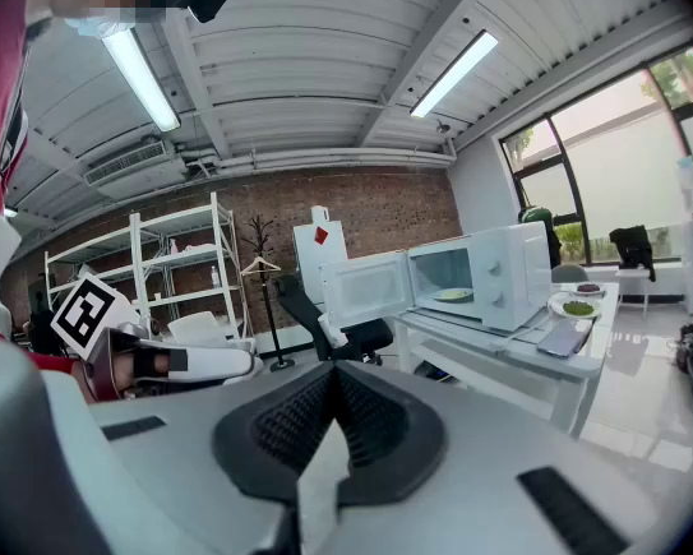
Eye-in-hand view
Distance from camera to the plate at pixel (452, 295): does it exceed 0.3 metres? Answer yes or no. Yes.
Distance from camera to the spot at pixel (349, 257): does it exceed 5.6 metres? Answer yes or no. No.
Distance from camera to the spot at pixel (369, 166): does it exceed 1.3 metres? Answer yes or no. Yes.
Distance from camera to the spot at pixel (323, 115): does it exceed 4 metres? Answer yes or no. No.
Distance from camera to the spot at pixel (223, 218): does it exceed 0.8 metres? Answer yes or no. Yes.
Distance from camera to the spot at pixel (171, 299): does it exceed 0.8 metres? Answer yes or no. Yes.
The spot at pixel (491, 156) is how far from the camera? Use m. 2.19 metres.
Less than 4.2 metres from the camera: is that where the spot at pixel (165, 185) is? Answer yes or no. Yes.
